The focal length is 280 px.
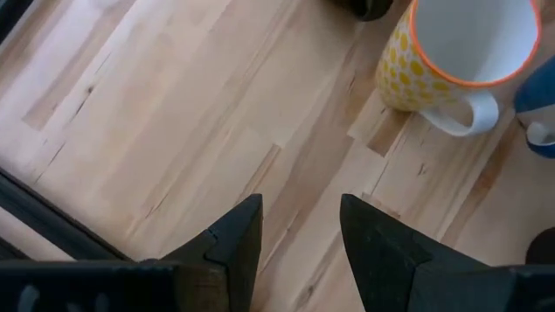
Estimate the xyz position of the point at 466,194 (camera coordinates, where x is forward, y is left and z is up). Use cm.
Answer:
(27.4, -18.6, -3.8)

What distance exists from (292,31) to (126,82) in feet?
0.595

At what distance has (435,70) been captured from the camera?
0.591ft

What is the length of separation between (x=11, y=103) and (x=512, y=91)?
1.696 feet

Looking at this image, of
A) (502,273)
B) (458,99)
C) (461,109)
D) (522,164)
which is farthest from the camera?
(522,164)

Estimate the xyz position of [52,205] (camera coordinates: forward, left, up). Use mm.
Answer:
(282, 226, -50)

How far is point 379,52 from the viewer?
291mm

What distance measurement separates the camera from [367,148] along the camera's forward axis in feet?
0.924

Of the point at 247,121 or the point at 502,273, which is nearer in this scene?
the point at 502,273

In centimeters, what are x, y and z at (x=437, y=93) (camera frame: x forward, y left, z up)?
(20.3, -11.6, 4.5)

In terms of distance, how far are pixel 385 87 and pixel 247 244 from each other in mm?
230

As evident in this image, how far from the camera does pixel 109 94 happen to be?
11.60 inches

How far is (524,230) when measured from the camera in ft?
0.882

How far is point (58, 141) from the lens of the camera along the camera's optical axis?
0.956 ft

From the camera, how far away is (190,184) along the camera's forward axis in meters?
0.283

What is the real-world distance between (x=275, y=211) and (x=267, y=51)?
0.165 m

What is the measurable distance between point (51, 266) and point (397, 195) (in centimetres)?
28.3

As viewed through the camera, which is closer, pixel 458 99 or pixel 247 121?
pixel 458 99

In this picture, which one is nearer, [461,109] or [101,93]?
[461,109]

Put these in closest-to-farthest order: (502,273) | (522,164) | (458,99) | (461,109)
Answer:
(502,273) → (458,99) → (461,109) → (522,164)

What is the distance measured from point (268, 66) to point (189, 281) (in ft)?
0.910

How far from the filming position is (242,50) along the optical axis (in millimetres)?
295

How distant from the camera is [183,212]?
281mm
